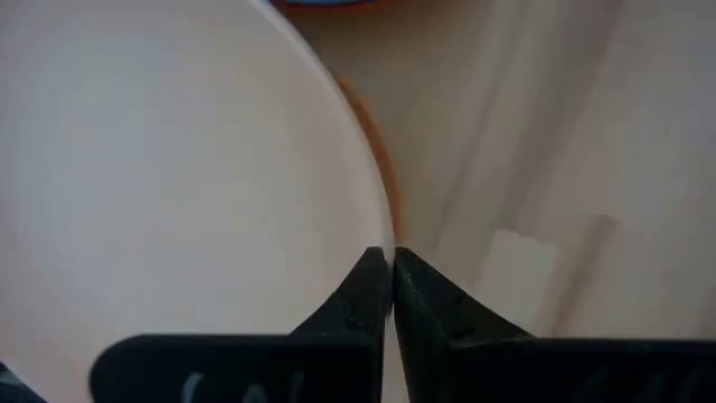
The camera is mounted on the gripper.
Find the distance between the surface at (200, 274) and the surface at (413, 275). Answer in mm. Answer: 87 mm or so.
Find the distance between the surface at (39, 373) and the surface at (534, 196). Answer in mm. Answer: 257 mm or so.
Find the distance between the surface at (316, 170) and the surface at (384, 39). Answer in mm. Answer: 136 mm or so.
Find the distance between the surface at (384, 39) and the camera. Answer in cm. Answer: About 21.5 cm.
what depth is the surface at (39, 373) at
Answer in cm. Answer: Roughly 14.6 cm from the viewpoint.
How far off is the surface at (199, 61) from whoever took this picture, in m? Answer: I'd estimate 0.112 m.
